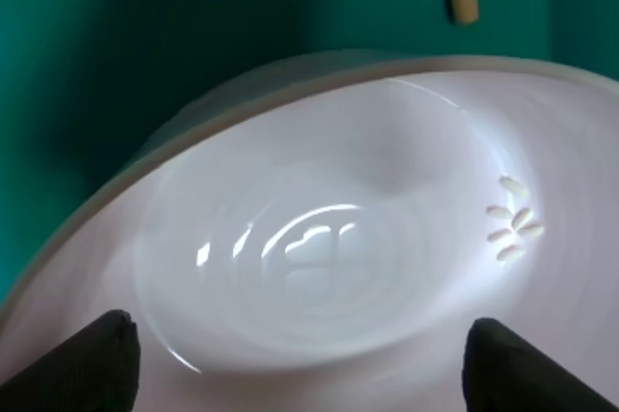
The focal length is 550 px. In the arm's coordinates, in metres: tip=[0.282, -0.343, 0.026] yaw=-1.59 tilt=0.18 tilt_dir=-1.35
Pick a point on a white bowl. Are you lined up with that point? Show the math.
White bowl: at (336, 238)
Spot straight below the gripper: (276, 241)
Gap right in the image: about 0.014 m
Gap up in the image: about -0.001 m
Image right, in the arm's axes = (cos(yaw), sin(yaw)) = (cos(-1.59), sin(-1.59)) = (-0.019, -1.000)
Image up, in the arm's axes = (-sin(yaw), cos(yaw)) = (1.000, -0.019)
Move = gap right * image right + gap up * image up = 0.014 * (-0.019, -1.000) + (-0.001) * (1.000, -0.019) = (-0.001, -0.014) m
New position = tip + move = (0.282, -0.343) + (-0.001, -0.014) = (0.281, -0.357) m
Distance to move = sqrt((-0.001)^2 + (-0.014)^2) = 0.014 m
Lined up (within 0.02 m)? 0.014 < 0.02, so yes
